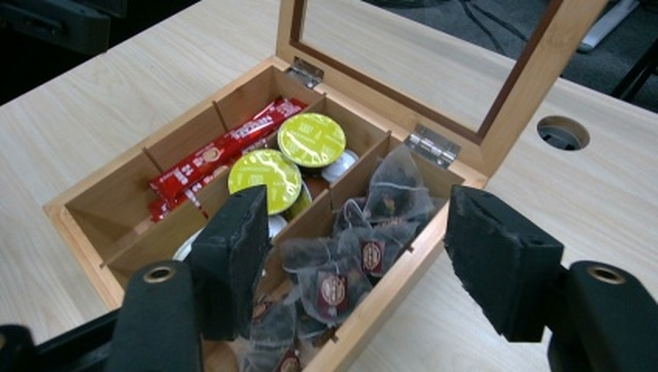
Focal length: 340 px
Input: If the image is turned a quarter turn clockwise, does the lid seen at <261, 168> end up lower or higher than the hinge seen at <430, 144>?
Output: higher
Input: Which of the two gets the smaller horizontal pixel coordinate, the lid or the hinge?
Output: the lid
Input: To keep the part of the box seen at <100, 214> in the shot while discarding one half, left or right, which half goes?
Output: right
